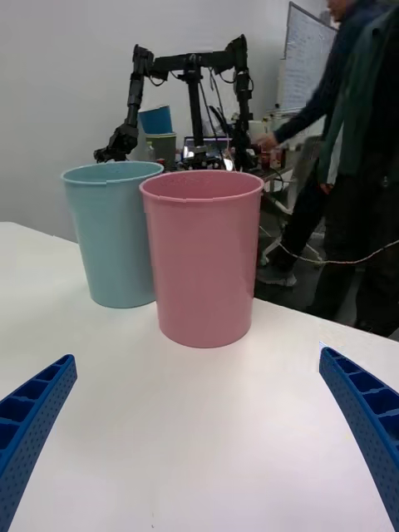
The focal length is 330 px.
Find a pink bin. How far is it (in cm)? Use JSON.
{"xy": [202, 258], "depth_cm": 40.2}
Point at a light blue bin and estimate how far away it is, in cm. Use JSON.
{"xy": [111, 240], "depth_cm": 50.8}
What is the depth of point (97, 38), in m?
1.70
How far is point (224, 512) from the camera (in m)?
0.28
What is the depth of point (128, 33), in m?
1.85
